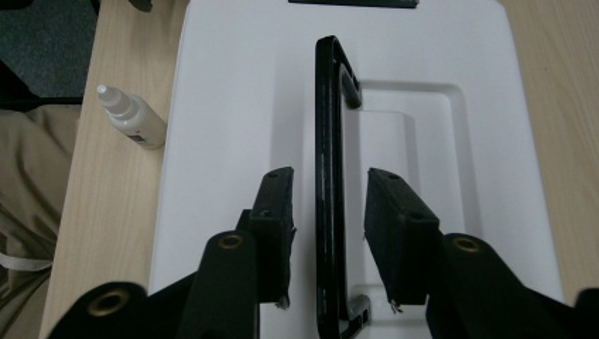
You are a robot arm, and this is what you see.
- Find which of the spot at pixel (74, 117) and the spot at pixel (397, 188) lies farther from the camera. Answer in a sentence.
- Depth comparison of the spot at pixel (74, 117) and the spot at pixel (397, 188): the farther is the spot at pixel (74, 117).
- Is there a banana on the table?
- No, there isn't.
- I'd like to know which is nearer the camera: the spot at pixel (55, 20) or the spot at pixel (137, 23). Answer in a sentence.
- When the spot at pixel (55, 20) and the spot at pixel (137, 23) are compared by distance to the camera, the closer is the spot at pixel (137, 23).
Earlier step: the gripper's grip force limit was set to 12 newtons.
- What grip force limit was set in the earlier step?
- The grip force limit was set to 12 newtons.
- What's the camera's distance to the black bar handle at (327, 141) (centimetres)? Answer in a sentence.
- The z-distance from the camera to the black bar handle at (327, 141) is 10 centimeters.
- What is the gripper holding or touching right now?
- The gripper does not appear to be holding anything, as its fingers are open on either side of the black handle.
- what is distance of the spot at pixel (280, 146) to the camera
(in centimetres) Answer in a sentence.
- The z-distance from the camera to the spot at pixel (280, 146) is 15 centimeters.
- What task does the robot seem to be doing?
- It seems to be lining up its gripper to grasp the black handle on the white surface.
